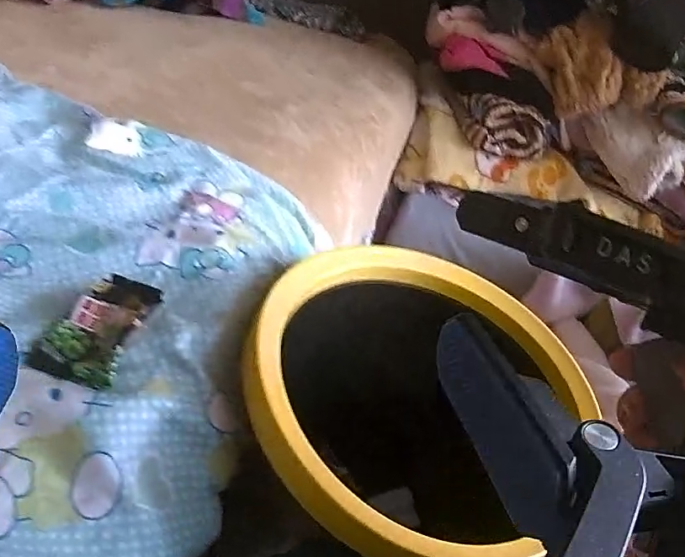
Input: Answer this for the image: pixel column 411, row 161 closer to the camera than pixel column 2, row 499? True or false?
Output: False.
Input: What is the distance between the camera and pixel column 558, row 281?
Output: 85.0 cm.
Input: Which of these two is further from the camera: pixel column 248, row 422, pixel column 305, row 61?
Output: Pixel column 305, row 61.
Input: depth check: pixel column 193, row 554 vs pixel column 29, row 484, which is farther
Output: Pixel column 193, row 554.
